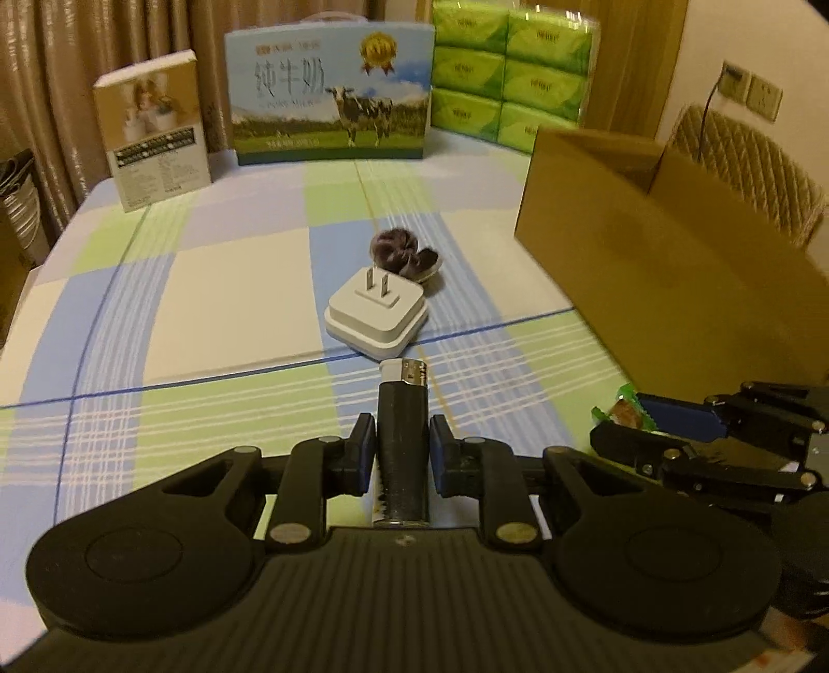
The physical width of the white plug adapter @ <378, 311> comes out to 0.064 meters.
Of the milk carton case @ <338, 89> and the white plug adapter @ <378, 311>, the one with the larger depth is the milk carton case.
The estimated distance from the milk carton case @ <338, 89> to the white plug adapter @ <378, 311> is 0.343 meters.
